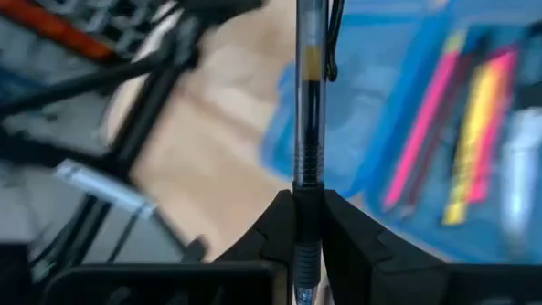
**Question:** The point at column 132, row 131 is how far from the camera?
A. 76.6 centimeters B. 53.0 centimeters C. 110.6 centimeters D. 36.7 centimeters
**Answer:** B

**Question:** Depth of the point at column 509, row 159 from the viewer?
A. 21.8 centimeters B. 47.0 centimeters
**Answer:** A

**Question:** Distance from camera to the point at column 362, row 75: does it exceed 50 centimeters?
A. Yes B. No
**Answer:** B

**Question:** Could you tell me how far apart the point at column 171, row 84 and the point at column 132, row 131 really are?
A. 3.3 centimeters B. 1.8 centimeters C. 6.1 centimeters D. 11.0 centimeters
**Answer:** D

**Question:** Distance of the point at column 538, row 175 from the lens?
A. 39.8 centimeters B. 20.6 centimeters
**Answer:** B

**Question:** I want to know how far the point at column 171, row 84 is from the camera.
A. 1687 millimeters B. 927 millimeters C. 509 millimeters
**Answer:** C

